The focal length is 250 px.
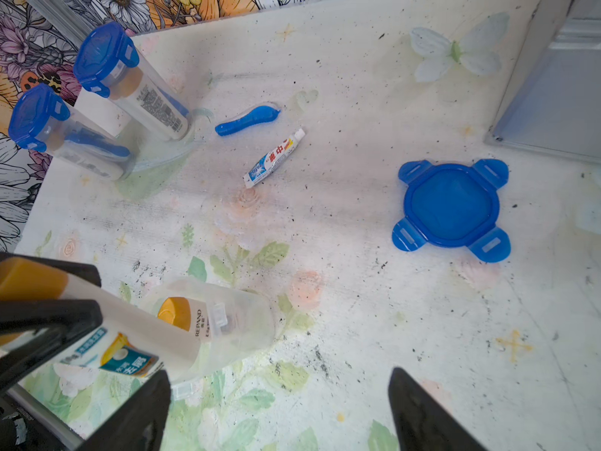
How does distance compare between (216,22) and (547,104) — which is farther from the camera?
(216,22)

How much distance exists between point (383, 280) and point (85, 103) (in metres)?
0.719

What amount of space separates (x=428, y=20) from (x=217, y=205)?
0.369 metres

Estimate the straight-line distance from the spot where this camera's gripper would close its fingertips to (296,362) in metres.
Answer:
0.217

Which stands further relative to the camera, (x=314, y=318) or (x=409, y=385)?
(x=314, y=318)

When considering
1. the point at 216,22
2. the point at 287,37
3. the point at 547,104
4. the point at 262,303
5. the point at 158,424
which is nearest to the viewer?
the point at 158,424

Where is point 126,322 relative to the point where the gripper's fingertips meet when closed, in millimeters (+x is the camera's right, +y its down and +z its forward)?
(-87, -5, 35)

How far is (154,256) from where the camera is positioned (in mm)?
382

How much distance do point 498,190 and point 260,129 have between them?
1.003 ft

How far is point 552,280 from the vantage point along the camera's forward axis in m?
0.254

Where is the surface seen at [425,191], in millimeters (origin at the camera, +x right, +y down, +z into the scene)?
(135, -34, 295)

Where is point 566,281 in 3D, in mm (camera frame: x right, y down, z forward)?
(238, 47, 251)

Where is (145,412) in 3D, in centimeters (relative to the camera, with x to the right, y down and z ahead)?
(-4.7, 5.3, 7.0)

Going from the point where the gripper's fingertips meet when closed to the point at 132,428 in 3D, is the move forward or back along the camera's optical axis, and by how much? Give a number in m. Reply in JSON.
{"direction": "back", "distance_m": 0.029}

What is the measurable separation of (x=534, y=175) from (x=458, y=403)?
22.3 centimetres

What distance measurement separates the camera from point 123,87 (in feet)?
1.055

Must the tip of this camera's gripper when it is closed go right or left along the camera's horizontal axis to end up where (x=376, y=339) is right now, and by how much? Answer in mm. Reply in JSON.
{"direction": "right", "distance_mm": 89}

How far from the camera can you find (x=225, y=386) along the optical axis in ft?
0.987

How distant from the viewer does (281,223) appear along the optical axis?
34.0cm

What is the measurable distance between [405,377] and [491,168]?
27.8 cm

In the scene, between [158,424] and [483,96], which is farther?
[483,96]

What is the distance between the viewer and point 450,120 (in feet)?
1.046

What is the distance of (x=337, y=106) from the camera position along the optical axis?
365 millimetres

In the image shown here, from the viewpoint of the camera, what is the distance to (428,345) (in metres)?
0.263

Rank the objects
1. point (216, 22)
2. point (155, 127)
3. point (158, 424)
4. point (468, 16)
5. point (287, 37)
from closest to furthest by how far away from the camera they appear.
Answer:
point (158, 424), point (468, 16), point (155, 127), point (287, 37), point (216, 22)

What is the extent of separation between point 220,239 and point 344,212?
0.586 ft

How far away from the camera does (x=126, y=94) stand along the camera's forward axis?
330mm
